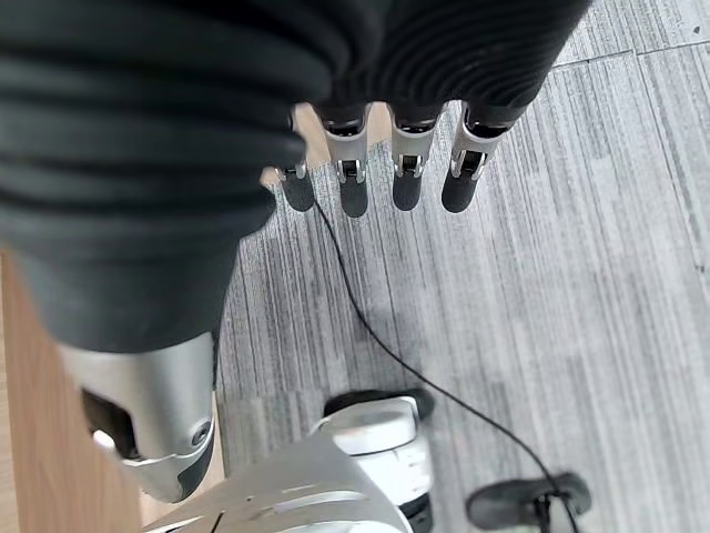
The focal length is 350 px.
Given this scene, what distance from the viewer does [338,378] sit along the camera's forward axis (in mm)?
604

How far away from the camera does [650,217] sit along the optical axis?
54.9 cm

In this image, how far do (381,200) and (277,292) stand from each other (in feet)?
0.828

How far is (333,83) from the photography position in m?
0.070

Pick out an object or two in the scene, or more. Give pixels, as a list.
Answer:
- grey carpet floor (576, 279)

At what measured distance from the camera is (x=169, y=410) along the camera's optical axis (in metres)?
0.068

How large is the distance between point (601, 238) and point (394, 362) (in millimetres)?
392

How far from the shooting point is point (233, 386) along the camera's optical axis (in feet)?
2.076

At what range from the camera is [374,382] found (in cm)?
59.4

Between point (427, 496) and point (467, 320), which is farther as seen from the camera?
point (467, 320)

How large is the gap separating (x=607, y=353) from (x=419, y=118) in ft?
1.957

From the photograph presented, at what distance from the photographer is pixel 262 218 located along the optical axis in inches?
2.47

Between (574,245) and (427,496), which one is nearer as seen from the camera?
(427,496)

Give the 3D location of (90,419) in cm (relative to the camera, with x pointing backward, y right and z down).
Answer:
(-6.6, -4.7, 2.6)

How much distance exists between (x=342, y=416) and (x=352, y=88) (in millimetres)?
235

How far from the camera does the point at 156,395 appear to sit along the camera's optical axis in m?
0.064

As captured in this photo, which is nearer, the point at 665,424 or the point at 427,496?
the point at 427,496

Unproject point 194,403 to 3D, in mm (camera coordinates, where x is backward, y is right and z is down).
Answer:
(-72, -30, 24)
